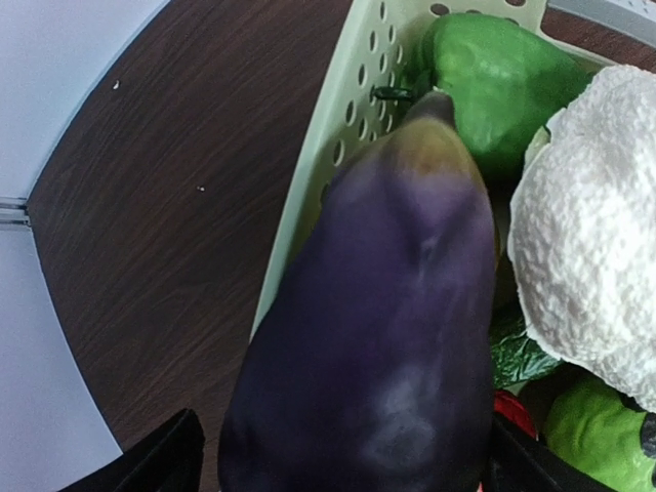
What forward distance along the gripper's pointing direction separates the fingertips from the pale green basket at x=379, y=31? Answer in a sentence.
In the pointing direction, the distance still to close between the jaws and the pale green basket is 6.6 cm.
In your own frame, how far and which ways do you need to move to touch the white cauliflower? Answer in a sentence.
I can touch the white cauliflower with my fingertips by moving 5.4 cm to the right, 6.4 cm up and 0.3 cm back.
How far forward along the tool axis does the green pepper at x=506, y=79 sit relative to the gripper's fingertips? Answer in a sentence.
The fingertips would come level with the green pepper at x=506, y=79 after a forward move of 4.6 cm.
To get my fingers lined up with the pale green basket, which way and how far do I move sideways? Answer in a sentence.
Taken left-right from the claw, the pale green basket is located 1.4 cm to the right.
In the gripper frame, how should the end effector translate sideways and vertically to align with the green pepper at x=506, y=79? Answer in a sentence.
To line the gripper up with the green pepper at x=506, y=79 in its own frame, it should move 5.4 cm to the right and 10.1 cm up.
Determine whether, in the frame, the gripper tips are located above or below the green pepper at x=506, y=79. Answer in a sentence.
In the frame, the gripper tips are below the green pepper at x=506, y=79.
